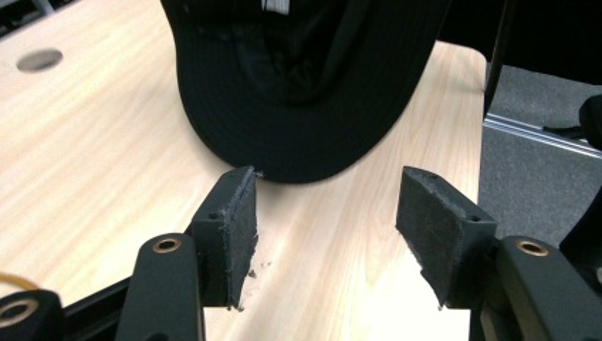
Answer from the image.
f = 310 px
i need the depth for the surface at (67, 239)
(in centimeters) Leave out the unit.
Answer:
23.6
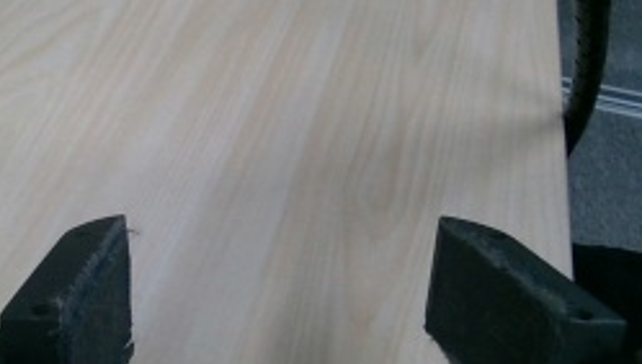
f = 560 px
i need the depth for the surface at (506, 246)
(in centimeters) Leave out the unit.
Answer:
9.3
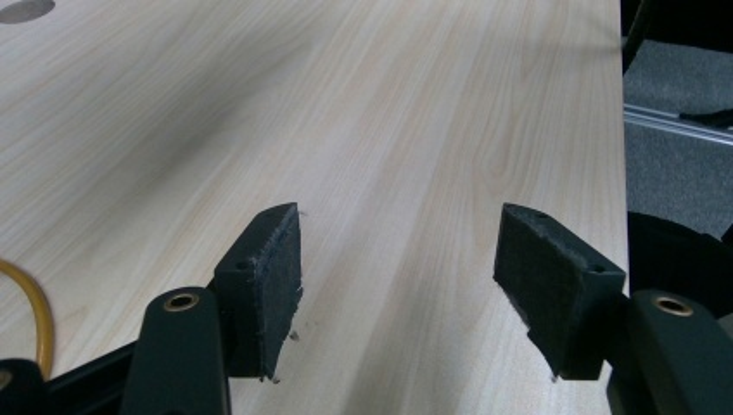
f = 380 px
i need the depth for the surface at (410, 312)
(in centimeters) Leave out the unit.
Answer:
17.2
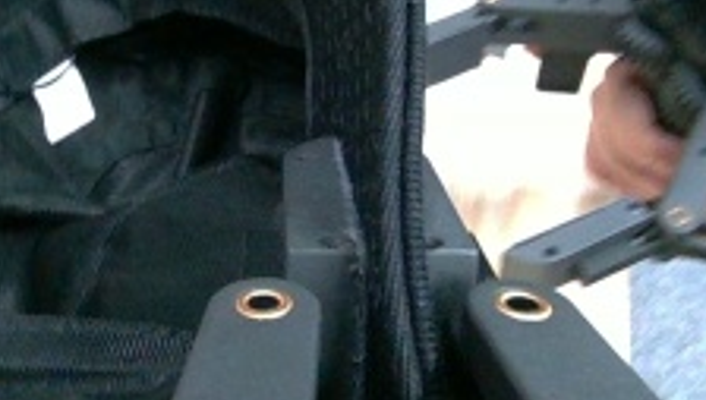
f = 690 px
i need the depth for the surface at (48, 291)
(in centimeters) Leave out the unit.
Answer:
24.9
